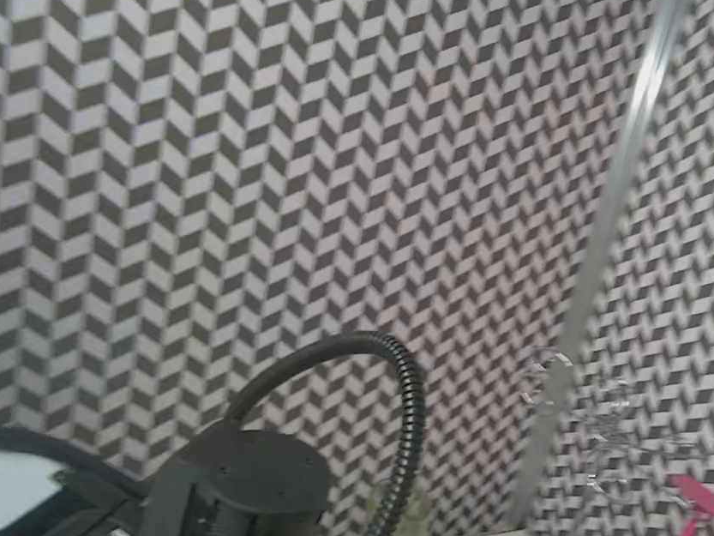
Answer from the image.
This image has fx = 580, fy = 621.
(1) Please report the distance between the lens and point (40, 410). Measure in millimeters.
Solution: 676 mm
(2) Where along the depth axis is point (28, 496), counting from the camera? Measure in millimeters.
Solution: 278 mm
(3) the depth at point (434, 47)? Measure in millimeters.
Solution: 693 mm
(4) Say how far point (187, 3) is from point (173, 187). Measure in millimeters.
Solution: 171 mm
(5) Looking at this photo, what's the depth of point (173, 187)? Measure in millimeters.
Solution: 651 mm
